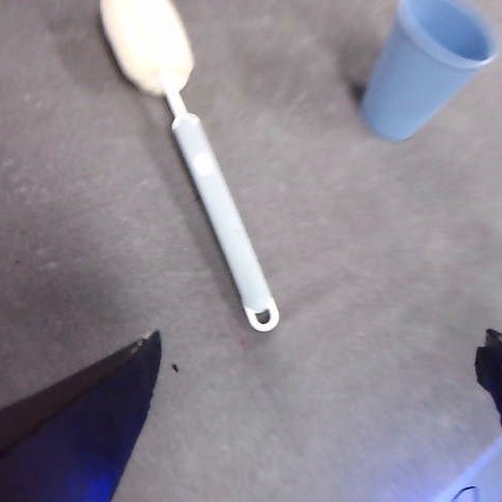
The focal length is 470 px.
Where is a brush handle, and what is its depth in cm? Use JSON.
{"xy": [257, 300], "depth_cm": 31.1}
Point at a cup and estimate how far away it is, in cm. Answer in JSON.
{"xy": [423, 42], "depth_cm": 34.6}
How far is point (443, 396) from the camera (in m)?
0.339
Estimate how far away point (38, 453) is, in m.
0.083
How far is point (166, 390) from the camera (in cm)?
27.9
